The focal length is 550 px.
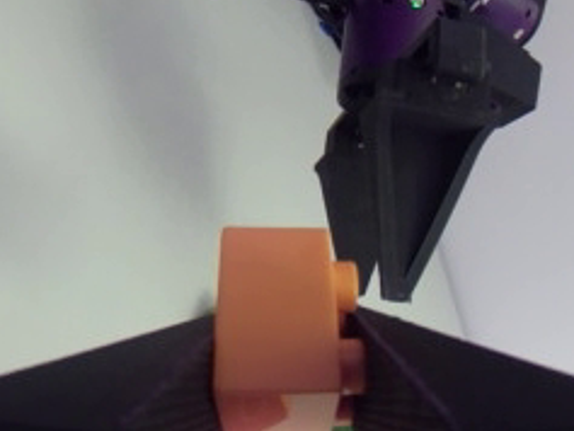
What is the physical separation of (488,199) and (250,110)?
0.498m

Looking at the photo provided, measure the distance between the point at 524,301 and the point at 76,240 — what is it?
26.87 inches

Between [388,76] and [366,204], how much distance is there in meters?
0.092

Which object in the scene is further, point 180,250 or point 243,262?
point 180,250

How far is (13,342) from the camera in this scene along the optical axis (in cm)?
21.3

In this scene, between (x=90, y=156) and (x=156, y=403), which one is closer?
(x=156, y=403)

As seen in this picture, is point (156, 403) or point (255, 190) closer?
point (156, 403)

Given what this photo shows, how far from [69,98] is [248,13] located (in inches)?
15.29

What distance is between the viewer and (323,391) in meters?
0.101

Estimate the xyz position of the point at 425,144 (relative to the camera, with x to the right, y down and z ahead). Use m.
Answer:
(0.057, -0.029, 0.221)

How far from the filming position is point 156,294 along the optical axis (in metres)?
0.305

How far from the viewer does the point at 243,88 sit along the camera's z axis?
0.529 meters

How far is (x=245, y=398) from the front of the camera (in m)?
0.103

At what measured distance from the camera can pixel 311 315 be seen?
110 millimetres

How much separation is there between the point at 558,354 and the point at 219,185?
56.8 cm

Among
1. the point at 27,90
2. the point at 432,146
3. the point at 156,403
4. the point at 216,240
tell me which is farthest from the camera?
the point at 216,240

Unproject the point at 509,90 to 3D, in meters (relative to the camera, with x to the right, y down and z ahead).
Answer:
(0.110, -0.061, 0.252)

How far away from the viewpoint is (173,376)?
75 mm

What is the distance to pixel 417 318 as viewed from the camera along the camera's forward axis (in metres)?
0.646

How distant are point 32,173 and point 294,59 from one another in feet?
1.651

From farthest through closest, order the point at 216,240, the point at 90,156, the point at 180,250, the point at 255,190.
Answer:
the point at 255,190, the point at 216,240, the point at 180,250, the point at 90,156

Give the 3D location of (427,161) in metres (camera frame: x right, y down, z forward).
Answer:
(0.058, -0.022, 0.221)

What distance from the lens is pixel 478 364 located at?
0.076 meters
